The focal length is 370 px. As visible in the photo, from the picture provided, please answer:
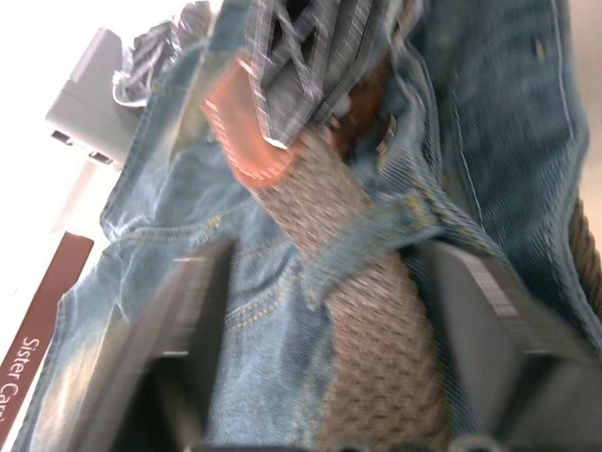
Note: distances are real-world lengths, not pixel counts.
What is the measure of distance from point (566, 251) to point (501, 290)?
0.02 metres

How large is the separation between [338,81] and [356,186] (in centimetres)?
3.2

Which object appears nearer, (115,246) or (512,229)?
(512,229)

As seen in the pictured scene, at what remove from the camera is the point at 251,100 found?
0.392 feet

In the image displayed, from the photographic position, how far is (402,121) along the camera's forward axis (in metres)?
0.13

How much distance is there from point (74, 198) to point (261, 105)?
0.66 m

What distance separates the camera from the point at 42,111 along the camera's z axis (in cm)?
44.0

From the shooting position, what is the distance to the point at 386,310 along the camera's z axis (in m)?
0.10

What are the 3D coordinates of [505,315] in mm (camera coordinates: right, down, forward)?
(39, 18, 72)

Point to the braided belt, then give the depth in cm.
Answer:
[377,310], 9.8 cm

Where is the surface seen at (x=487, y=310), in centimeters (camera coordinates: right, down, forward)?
(3.8, 1.7, 7.5)

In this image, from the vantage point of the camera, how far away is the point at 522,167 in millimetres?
106

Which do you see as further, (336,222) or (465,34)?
(465,34)

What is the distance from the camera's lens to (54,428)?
0.28m

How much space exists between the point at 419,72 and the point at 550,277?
90 millimetres

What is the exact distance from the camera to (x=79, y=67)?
0.46 m

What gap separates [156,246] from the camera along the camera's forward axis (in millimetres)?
279

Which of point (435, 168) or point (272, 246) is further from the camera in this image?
point (272, 246)
